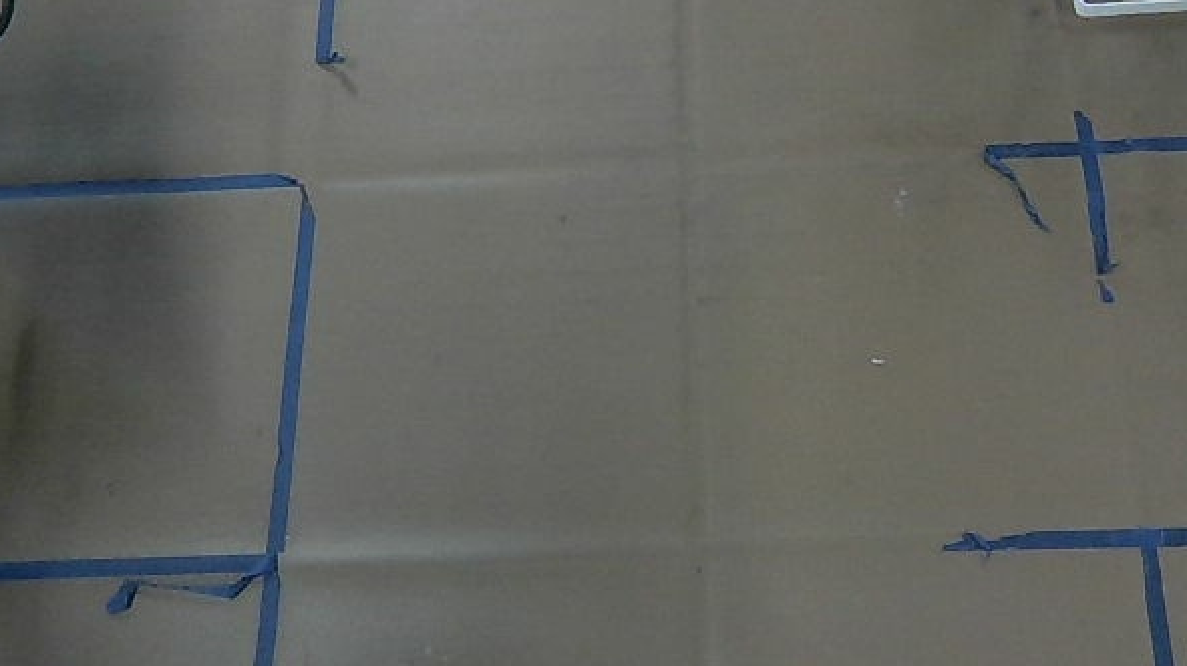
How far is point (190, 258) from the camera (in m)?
0.876
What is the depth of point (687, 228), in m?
0.868
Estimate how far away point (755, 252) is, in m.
0.862
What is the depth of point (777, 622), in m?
0.768
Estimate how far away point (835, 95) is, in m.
0.901
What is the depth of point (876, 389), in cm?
82.2
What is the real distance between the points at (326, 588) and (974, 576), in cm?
36.1
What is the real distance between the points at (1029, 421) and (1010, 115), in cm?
19.9
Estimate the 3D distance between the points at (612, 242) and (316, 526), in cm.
23.9
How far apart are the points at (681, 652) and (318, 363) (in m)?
0.273
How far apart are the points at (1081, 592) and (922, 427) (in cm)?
12.2
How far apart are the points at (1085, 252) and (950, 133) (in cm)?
11.0
